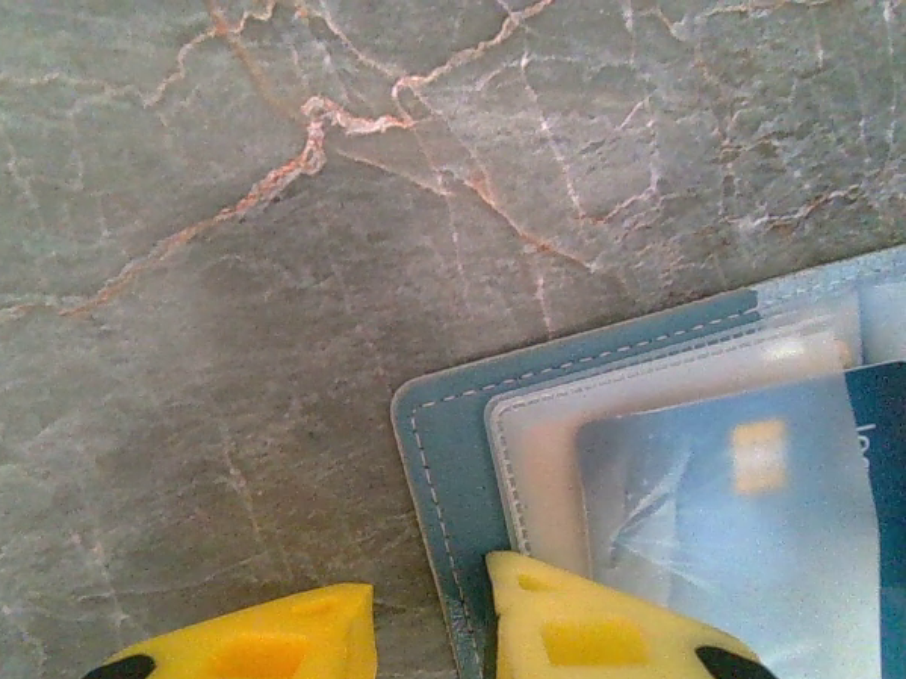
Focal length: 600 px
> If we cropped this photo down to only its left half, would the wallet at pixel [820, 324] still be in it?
no
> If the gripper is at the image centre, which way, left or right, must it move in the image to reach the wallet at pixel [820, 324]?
right
